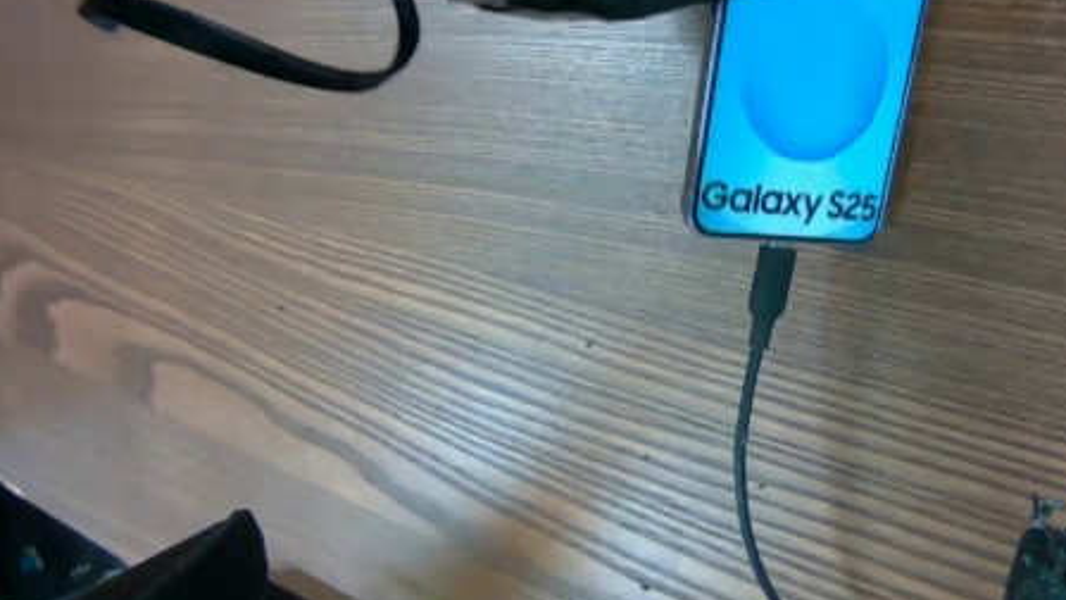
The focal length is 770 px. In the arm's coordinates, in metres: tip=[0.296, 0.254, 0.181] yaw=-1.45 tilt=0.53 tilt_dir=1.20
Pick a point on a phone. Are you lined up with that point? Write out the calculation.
Phone: pixel (817, 34)
Where the gripper would land: (901, 290)
Error right in the picture ≈ -0.023 m
Error up in the picture ≈ 0.081 m
Picture right, in the arm's axes = (cos(yaw), sin(yaw)) = (cos(-1.45), sin(-1.45)) = (0.121, -0.993)
Picture up, in the arm's axes = (-sin(yaw), cos(yaw)) = (0.993, 0.121)
Move = error right × picture right + error up × picture up = -0.023 × (0.121, -0.993) + 0.081 × (0.993, 0.121) = (0.078, 0.033) m
Goal = tip + move = (0.296, 0.254) + (0.078, 0.033) = (0.374, 0.287) m
Length of the move = √(0.078² + 0.033²) = 0.085 m
Lined up (within 0.02 m)? 0.085 ≥ 0.02, so no
